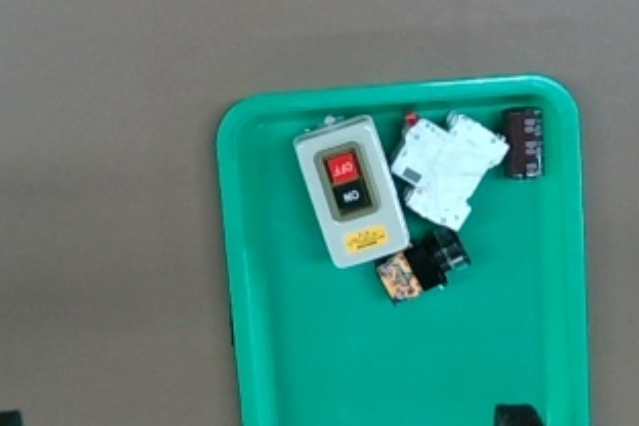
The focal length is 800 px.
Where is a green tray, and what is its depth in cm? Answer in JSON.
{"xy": [369, 396], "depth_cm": 63.0}
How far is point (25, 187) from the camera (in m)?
0.608
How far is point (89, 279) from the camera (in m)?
0.618
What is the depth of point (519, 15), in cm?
59.1
